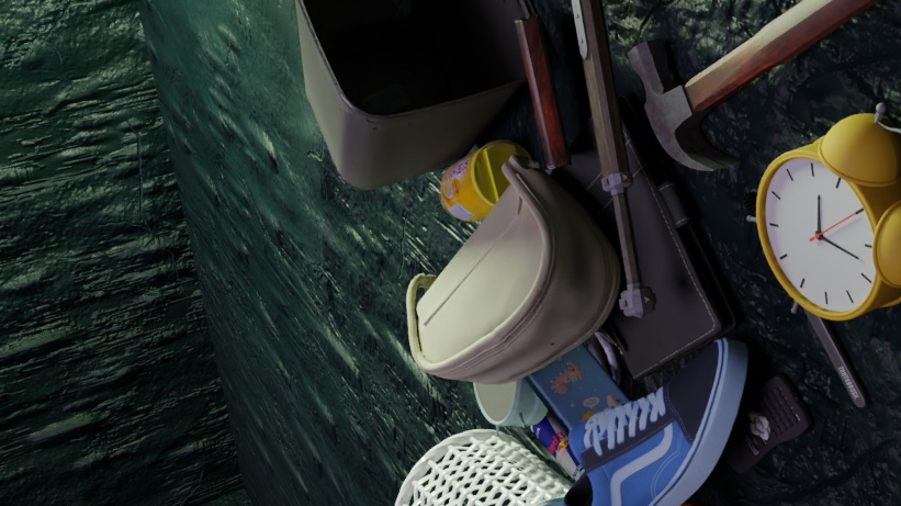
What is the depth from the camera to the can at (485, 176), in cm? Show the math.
Edge pixels: (513, 142), (453, 217)
Physical span across the view ≈ 9.7 cm
Span in the image = √((513 − 453)² + (217 − 142)²) = 96 px
Focal length ≈ 1010 px
Depth = focal length × physical span / span in the image = 1010 × 9.7 / 96 = 102.1 cm
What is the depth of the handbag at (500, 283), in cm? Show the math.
Edge pixels: (572, 195), (429, 375)
Physical span across the view ≈ 21.0 cm
Span in the image = √((572 − 429)² + (375 − 195)²) = 230 px
Depth = focal length × physical span / span in the image = 1010 × 21.0 / 230 = 92.2 cm
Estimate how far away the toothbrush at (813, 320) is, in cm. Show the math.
Edge pixels: (751, 211), (863, 406)
Physical span across the view ≈ 15.5 cm
Span in the image = √((863 − 751)² + (406 − 211)²) = 225 px
Depth = focal length × physical span / span in the image = 1010 × 15.5 / 225 = 69.6 cm
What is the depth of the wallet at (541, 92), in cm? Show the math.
Edge pixels: (525, 17), (559, 167)
Physical span across the view ≈ 12.8 cm
Span in the image = √((559 − 525)² + (167 − 17)²) = 154 px
Depth = focal length × physical span / span in the image = 1010 × 12.8 / 154 = 83.9 cm
